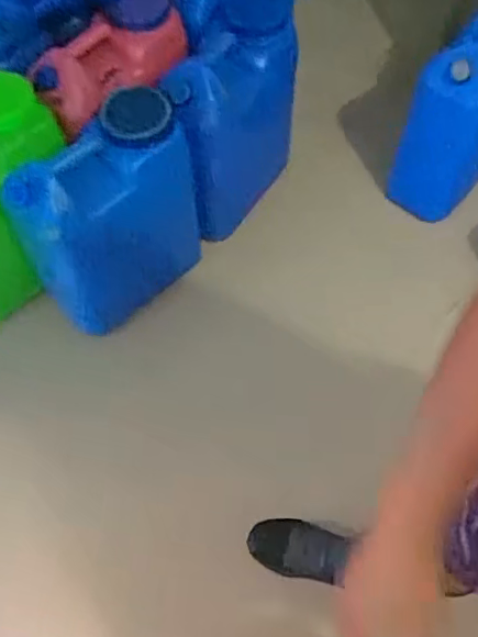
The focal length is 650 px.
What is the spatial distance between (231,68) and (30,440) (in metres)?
0.873

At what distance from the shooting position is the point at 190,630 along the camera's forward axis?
4.704ft

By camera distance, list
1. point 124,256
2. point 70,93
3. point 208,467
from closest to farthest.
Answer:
point 70,93, point 124,256, point 208,467

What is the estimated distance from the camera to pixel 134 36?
1212mm

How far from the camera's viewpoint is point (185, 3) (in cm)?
122.4

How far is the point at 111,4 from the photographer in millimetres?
1209

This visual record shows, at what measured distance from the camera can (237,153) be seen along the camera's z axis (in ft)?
4.267

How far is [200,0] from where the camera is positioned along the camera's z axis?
1204mm

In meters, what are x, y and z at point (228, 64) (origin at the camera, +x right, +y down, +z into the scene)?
(-0.018, -0.447, 1.172)

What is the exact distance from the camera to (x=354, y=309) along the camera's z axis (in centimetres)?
153.8

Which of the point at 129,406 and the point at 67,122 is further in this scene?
the point at 129,406

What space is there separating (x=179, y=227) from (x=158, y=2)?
402mm

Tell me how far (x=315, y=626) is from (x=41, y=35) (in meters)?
1.207

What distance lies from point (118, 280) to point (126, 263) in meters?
0.042

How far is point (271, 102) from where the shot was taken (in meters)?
1.280

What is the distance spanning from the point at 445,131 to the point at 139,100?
0.630m

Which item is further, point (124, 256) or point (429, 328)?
point (429, 328)

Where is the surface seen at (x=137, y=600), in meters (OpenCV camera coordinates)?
(-0.230, 0.640, 1.443)

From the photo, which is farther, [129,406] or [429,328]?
[429,328]

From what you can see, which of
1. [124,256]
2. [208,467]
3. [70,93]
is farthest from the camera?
[208,467]

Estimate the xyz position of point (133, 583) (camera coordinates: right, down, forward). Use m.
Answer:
(-0.241, 0.606, 1.454)

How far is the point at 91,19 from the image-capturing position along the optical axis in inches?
47.98

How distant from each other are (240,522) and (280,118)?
0.891 m
